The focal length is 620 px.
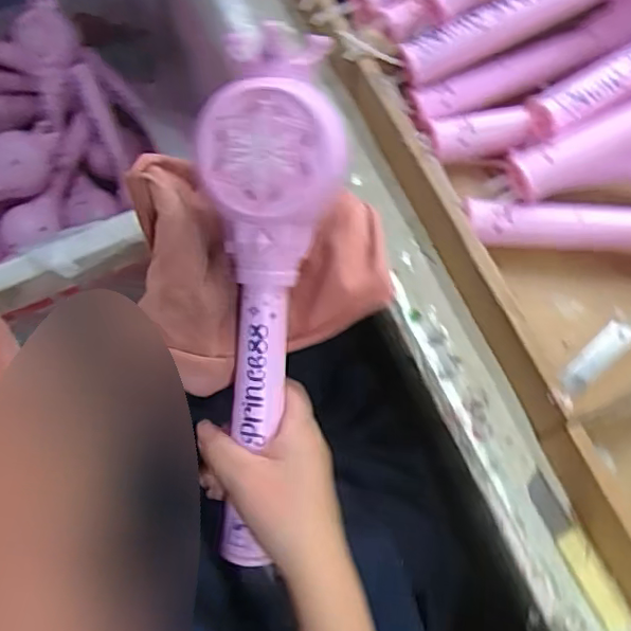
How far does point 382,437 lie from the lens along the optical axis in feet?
1.978

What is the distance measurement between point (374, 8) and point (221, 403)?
37.2cm

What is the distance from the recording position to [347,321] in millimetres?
365

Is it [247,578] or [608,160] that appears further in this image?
[608,160]

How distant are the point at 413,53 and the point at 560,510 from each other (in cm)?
37.5

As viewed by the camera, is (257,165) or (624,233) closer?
(257,165)

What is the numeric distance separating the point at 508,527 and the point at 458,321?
0.523 ft

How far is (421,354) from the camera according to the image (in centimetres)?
48.3

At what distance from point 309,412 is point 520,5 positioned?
0.376 metres

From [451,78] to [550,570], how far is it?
1.290 ft

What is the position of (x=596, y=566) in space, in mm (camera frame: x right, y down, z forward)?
(193, 173, 425)

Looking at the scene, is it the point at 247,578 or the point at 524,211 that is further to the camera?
the point at 524,211

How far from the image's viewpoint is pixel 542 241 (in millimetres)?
492

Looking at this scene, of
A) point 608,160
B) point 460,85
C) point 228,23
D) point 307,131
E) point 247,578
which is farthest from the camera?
point 228,23

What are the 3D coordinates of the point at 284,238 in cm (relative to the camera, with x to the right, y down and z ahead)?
(-1.7, -4.3, 34.6)

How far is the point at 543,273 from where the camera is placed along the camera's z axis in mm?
520

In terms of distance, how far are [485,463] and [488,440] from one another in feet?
0.054

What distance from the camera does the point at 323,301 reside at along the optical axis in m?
0.369

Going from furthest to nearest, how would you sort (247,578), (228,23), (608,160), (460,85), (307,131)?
1. (228,23)
2. (460,85)
3. (608,160)
4. (247,578)
5. (307,131)

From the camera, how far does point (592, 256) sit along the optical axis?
0.526 m

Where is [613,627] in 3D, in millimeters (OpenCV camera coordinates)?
(199, 208, 413)

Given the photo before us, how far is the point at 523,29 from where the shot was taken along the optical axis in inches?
20.45

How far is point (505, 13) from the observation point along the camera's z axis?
0.506 meters
